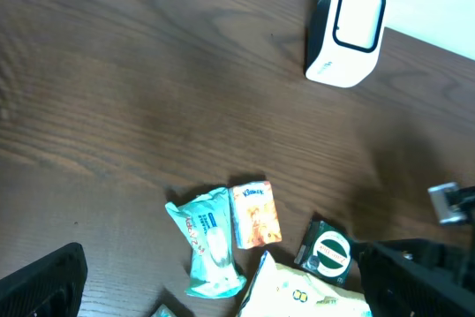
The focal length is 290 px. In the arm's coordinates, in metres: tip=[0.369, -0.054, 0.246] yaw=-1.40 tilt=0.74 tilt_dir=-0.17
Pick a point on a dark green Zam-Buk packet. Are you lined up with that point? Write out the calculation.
Dark green Zam-Buk packet: pixel (322, 259)
Going straight down, the gripper lands at: (155, 236)
Gap right in the image ≈ 0.203 m
Gap up in the image ≈ -0.027 m
Image right, in the arm's axes = (cos(yaw), sin(yaw)) = (cos(-1.40), sin(-1.40)) = (0.170, -0.985)
Image up, in the arm's axes = (-sin(yaw), cos(yaw)) = (0.985, 0.170)
Move = gap right · image right + gap up · image up = 0.203 · (0.170, -0.985) + (-0.027) · (0.985, 0.170) = (0.008, -0.205) m
New position = tip + move = (0.369, -0.054) + (0.008, -0.205) = (0.377, -0.259) m
Distance to move = √(0.008² + (-0.205)²) = 0.205 m
Lined up (within 0.02 m)? 0.205 ≥ 0.02, so no
